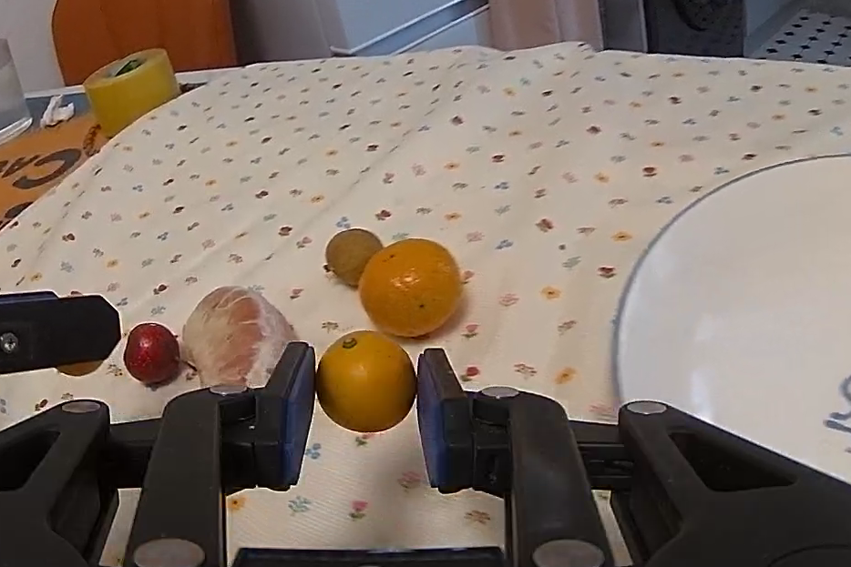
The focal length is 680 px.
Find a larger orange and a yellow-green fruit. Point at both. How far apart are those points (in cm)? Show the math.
Larger orange: at (414, 278), depth ≈ 25.8 cm
Yellow-green fruit: at (348, 252), depth ≈ 30.0 cm
Offset in the image plane ≈ 2.7 cm
Depth offset = 30.0 − 25.8 = 4.2 cm
Straight-line distance = √(offset in the image plane² + depth offset²) = √(2.7² + 4.2²) = 5.0 cm
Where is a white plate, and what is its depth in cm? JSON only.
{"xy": [763, 314], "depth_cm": 21.5}
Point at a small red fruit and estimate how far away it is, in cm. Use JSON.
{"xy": [150, 351], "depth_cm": 27.1}
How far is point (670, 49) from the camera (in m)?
1.627
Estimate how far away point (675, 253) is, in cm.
22.2
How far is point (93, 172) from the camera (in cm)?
46.7
